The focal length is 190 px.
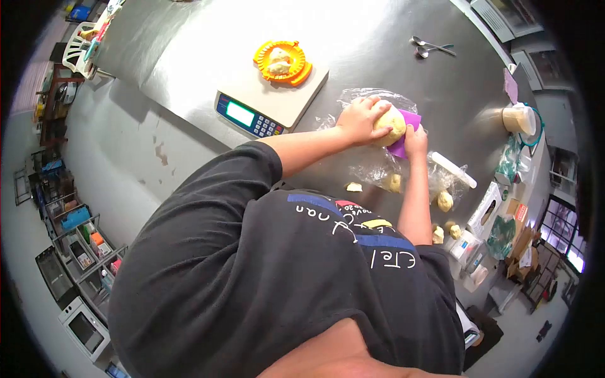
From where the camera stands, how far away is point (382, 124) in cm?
37.5

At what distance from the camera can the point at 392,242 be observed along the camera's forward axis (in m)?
0.208

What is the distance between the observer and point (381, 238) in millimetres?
215

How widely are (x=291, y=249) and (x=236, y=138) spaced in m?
0.404

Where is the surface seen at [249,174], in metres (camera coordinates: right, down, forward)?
(-0.062, -0.024, 0.251)

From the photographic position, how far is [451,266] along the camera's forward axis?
634mm

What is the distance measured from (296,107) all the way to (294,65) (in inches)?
3.81

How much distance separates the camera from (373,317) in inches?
5.56

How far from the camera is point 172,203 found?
14.7 centimetres

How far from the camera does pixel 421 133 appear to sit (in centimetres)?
36.2

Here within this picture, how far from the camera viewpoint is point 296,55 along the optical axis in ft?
1.115

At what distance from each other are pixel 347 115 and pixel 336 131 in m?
0.050

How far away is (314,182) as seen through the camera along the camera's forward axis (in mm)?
469

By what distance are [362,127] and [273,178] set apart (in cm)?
21.5

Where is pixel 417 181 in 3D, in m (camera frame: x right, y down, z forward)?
(0.253, -0.025, 0.347)

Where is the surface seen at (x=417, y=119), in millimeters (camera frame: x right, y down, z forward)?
(289, -176, 370)
